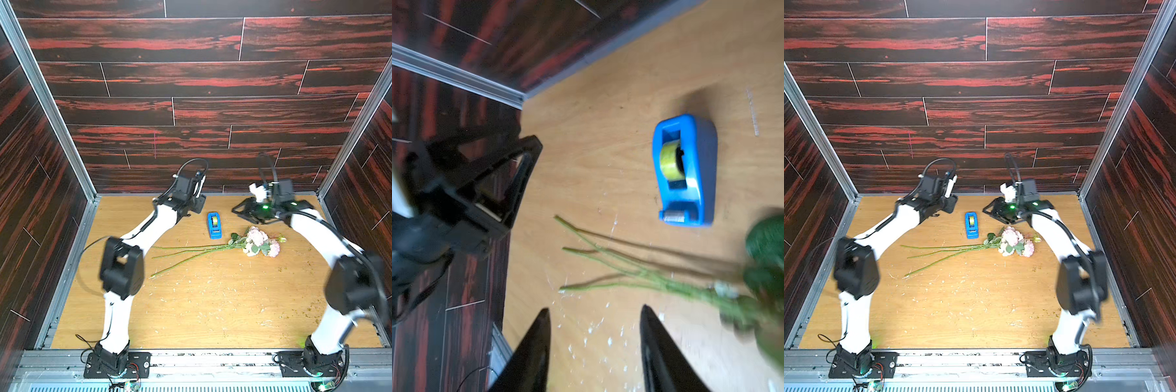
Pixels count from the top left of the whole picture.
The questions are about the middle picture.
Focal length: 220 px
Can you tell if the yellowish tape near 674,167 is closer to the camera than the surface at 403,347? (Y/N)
Y
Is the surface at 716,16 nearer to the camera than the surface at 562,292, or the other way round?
It looks like the surface at 716,16 is nearer.
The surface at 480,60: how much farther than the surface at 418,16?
0.136 m more distance.
